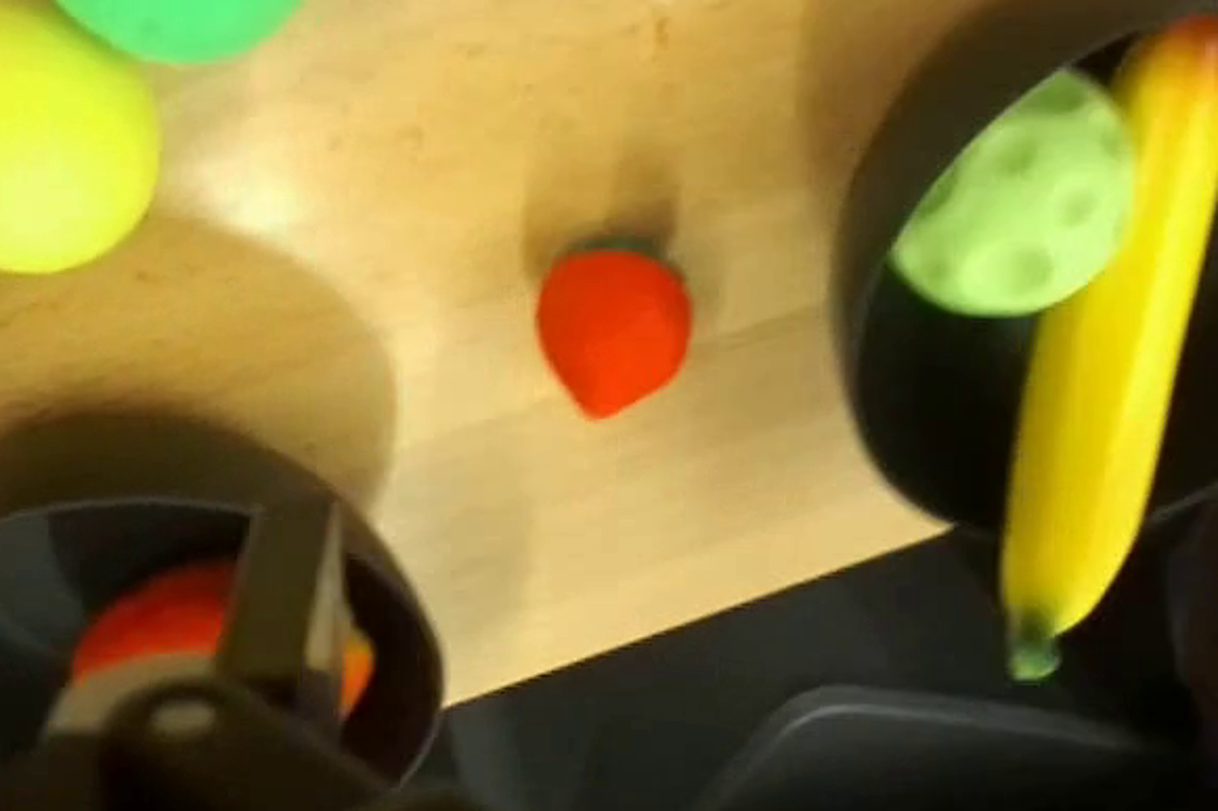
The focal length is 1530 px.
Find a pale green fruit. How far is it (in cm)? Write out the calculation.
Pixel: (1017, 200)
Opposite edges: (937, 305), (1124, 118)
Apparent size = √((1124 − 937)² + (305 − 118)²) = 264 px
Real size ≈ 6.0 cm
Distance = focal length × real size / apparent size = 1530 × 6.0 / 264 = 34.8 cm
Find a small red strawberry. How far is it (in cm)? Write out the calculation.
Pixel: (615, 330)
Opposite edges: (574, 247), (654, 392)
Apparent size = √((654 − 574)² + (392 − 247)²) = 166 px
Real size ≈ 4.4 cm
Distance = focal length × real size / apparent size = 1530 × 4.4 / 166 = 40.6 cm
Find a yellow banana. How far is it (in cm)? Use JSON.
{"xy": [1116, 357], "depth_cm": 40.1}
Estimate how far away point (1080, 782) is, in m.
1.426
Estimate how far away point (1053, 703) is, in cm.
138.7
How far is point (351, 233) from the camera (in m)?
0.403
